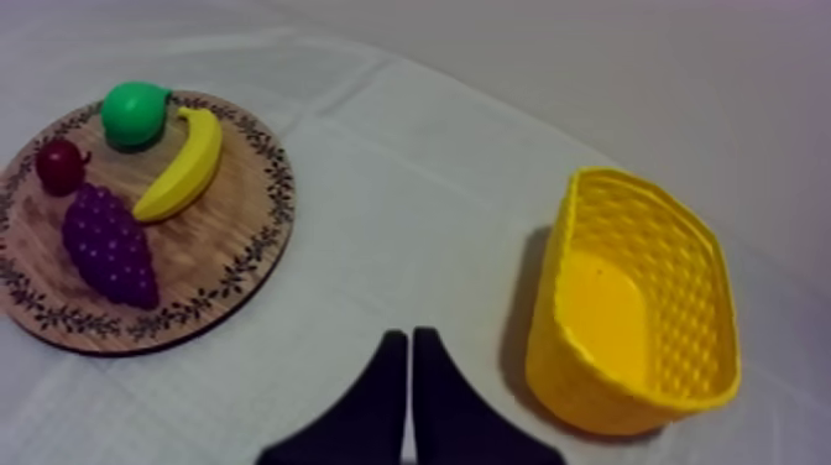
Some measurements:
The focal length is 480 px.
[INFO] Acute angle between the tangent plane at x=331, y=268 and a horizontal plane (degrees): 0
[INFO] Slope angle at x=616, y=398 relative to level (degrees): 85
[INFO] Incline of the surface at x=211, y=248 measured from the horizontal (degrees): 9
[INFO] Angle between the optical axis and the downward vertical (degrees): 41
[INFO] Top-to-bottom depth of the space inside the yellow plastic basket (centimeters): 9.9
